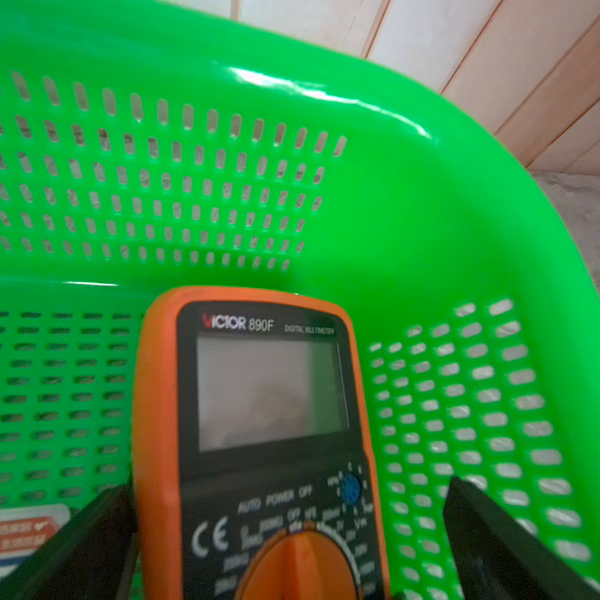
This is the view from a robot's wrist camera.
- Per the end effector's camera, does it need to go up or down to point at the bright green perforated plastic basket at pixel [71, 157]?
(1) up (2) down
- (1) up
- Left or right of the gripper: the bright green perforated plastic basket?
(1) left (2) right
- (1) left
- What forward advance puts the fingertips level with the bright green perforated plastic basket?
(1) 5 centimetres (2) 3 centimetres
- (1) 5 centimetres
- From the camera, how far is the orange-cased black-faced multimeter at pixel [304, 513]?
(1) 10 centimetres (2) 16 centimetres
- (1) 10 centimetres
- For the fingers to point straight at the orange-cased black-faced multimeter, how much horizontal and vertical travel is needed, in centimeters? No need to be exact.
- right: 0 centimetres, then down: 1 centimetre
